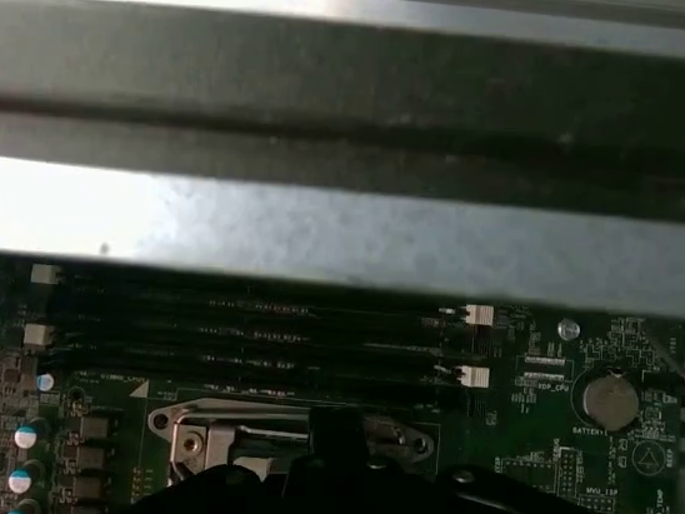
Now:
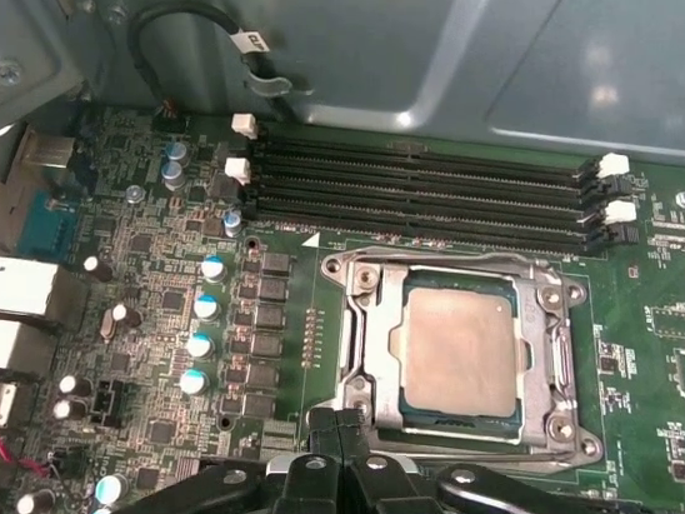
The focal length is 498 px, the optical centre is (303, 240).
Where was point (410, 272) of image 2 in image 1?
[238, 436]
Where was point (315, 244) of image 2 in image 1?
[144, 394]
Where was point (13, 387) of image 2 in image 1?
out of view
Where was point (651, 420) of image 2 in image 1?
out of view
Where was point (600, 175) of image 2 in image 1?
[464, 321]
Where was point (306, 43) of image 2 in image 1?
hidden
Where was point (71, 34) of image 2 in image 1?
out of view
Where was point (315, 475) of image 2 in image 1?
on the gripper
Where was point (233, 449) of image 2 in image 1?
out of view
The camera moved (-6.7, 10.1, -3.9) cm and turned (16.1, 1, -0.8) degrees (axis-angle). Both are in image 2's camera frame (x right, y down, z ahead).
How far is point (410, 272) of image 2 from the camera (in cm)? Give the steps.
Match in image 1: (238, 436)
Lens distortion: small
Without the rotation = (238, 436) rotated by (-16.1, -1, 0.8) degrees = (213, 623)
Disparity in y = 623 − 272 = 351 px
Pixels from centre = 623 − 240 = 383 px
Depth = (focal length × move down − pixels from centre × move ahead) ÷ disparity = (498 × 10.1 − 383 × (-3.9)) ÷ 351 = (5029.8 − (-1493.7)) ÷ 351 = 6523.5 ÷ 351 = 18.6 cm
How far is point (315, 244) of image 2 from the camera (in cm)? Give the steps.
Match in image 1: (144, 394)
Lens distortion: small
Without the rotation = (144, 394) rotated by (-16.1, -1, 0.8) degrees = (107, 566)
Disparity in y = 566 − 244 = 322 px
Pixels from centre = 566 − 240 = 326 px
Depth = (focal length × move down − pixels from centre × move ahead) ÷ disparity = (498 × 10.1 − 326 × (-3.9)) ÷ 322 = (5029.8 − (-1271.4)) ÷ 322 = 6301.2 ÷ 322 = 19.6 cm
